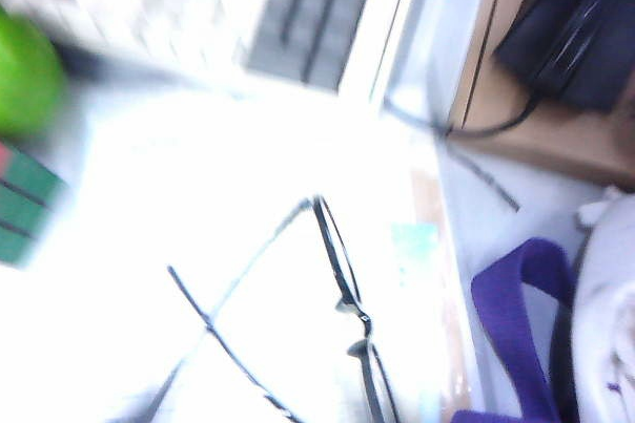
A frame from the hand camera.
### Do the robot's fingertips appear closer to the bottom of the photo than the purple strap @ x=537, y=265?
yes

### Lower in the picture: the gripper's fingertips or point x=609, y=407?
point x=609, y=407

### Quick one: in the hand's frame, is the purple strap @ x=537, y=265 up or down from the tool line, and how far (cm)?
9.3 down

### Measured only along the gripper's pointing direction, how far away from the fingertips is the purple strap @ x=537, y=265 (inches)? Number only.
5.1

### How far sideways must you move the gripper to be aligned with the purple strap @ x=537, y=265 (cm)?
12.9 right

